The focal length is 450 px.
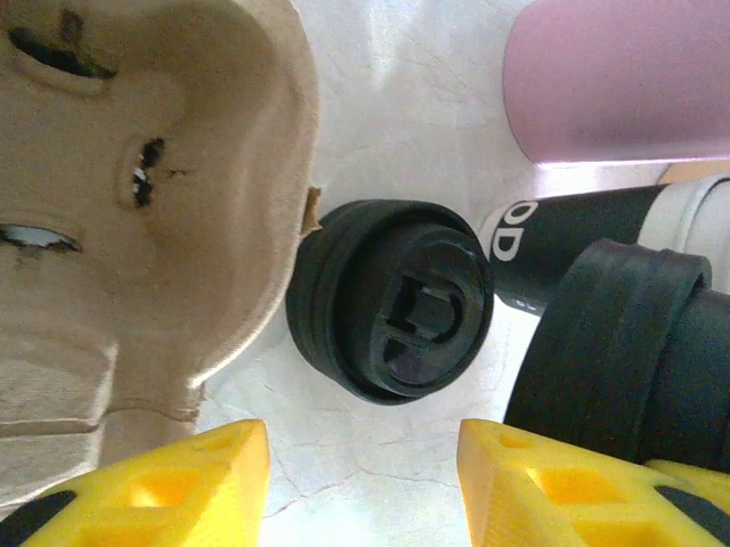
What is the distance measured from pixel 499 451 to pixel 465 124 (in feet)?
0.692

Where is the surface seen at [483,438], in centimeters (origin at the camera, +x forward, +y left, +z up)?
(7.9, -2.2, -2.9)

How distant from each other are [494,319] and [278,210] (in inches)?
8.24

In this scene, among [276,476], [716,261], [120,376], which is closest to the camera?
[120,376]

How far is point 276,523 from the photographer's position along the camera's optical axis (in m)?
0.209

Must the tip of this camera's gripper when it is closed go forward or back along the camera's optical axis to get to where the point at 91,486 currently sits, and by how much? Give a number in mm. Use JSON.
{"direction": "back", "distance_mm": 28}

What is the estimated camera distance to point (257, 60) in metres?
0.107

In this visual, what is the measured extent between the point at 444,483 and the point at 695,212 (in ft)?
0.655

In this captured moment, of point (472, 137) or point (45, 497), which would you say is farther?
point (472, 137)

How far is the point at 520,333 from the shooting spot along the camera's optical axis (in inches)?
11.89

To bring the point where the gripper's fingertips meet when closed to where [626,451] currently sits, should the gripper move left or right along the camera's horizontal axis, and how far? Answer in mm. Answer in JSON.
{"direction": "right", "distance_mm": 50}

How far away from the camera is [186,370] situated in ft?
0.334

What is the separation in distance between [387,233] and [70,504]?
0.456 feet

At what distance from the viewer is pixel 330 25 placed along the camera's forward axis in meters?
0.193

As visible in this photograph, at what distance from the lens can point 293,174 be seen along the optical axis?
10.9 cm

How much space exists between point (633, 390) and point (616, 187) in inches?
12.64

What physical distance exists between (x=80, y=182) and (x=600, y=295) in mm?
134

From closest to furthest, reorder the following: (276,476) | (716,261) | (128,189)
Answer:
(128,189) < (716,261) < (276,476)

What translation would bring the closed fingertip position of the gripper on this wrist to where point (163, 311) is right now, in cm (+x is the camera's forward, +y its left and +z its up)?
(2.0, 5.0, 2.6)

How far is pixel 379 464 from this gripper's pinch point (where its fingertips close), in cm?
16.4

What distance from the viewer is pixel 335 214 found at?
19.9cm

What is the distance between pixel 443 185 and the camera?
0.244 meters

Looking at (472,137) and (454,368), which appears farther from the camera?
(472,137)

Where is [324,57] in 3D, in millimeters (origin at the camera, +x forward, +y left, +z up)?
(194, 15, 95)

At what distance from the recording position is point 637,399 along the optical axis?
0.086 metres

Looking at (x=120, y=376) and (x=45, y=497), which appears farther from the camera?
(x=120, y=376)

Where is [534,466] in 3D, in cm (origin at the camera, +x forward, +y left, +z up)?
(7.0, -2.8, -3.0)
